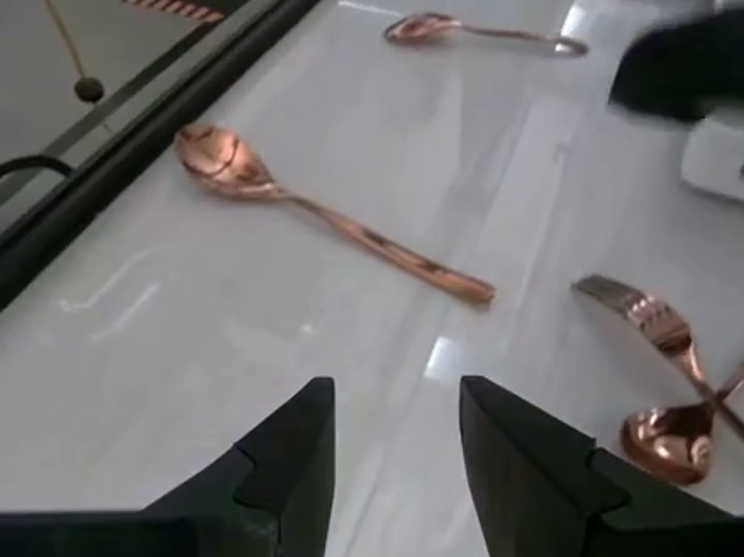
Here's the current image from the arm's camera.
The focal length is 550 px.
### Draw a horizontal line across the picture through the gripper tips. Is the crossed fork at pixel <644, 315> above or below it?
above

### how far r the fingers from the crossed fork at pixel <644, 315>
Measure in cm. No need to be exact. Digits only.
19

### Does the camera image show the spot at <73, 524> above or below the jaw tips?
below

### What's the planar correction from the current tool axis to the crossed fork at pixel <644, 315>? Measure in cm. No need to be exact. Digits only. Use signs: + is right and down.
(12, 4)

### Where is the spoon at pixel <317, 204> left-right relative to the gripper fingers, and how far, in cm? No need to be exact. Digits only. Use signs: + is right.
-3

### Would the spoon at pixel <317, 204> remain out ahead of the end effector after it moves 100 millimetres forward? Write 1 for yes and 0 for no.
1

